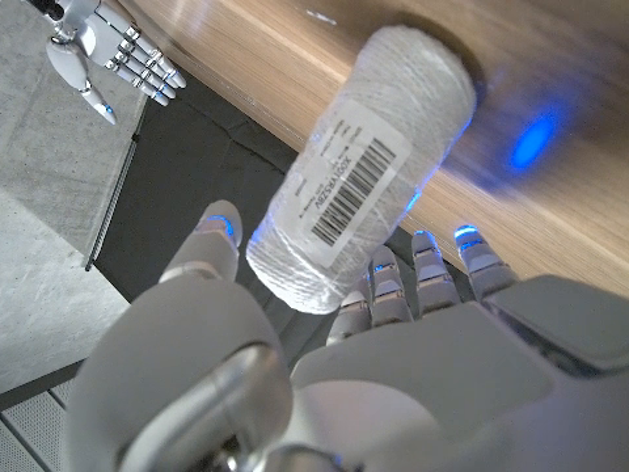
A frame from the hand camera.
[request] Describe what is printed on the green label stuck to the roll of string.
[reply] The label on the string is white rather than green, and it has a black barcode with small text.
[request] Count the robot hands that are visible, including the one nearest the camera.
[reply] There are two robot hands in view.
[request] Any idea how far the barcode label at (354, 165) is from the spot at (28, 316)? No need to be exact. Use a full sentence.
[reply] The distance of the barcode label at (354, 165) from the spot at (28, 316) is about 163 centimeters.
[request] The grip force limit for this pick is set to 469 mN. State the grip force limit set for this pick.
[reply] The grip force limit is 469 mN.
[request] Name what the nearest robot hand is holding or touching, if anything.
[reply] A roll of white string
